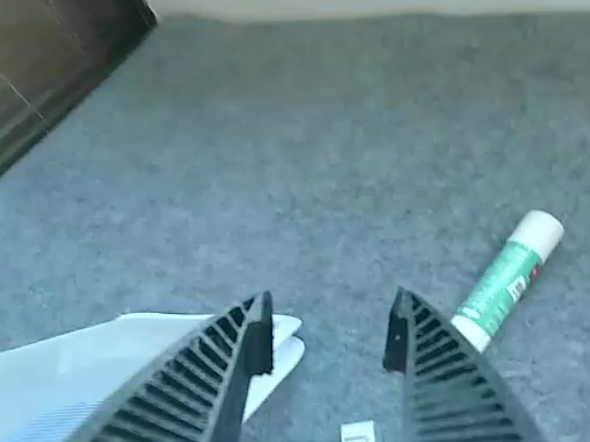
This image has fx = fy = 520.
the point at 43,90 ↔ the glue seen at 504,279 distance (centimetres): 54.5
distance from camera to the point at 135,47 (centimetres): 65.3
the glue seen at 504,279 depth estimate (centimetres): 25.6
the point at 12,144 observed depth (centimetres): 58.7
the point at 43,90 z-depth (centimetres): 59.9
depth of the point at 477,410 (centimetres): 8.8
